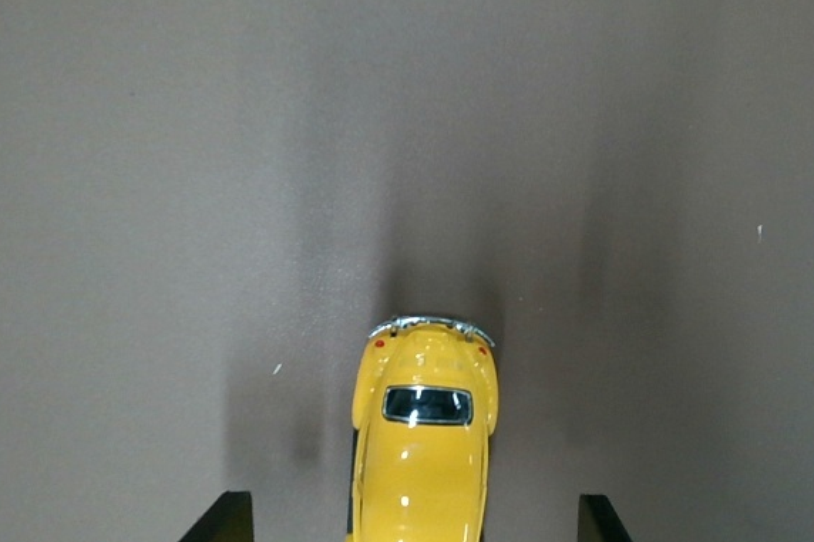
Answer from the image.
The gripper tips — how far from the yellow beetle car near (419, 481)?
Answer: The gap is 1.8 centimeters.
